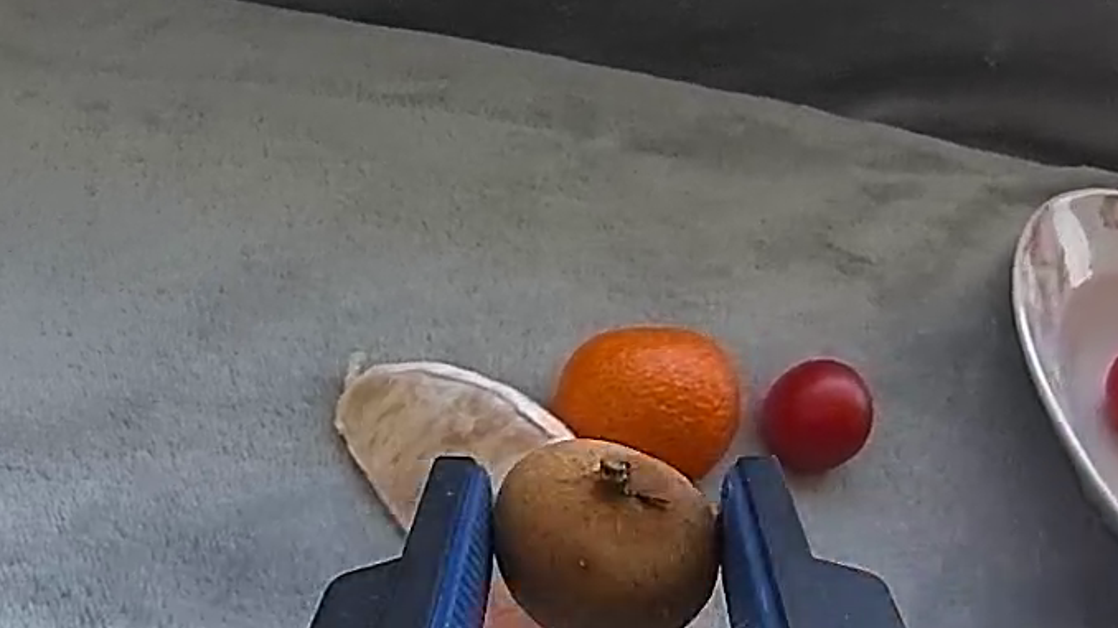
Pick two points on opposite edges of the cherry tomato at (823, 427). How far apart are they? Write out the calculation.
Physical size ≈ 2.4 cm
Endpoints: (789, 370), (844, 460)
Apparent size = √((844 − 789)² + (460 − 370)²) = 105 px
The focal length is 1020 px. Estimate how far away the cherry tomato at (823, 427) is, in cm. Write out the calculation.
Depth = focal length × physical size ÷ apparent size = 1020 × 2.4 ÷ 105 = 23.3 cm
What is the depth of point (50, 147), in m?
0.217
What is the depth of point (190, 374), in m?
0.190
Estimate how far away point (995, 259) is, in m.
0.307
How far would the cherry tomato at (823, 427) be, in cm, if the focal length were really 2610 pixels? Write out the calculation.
Depth = focal length × physical size ÷ apparent size = 2610 × 2.4 ÷ 105 = 59.7 cm
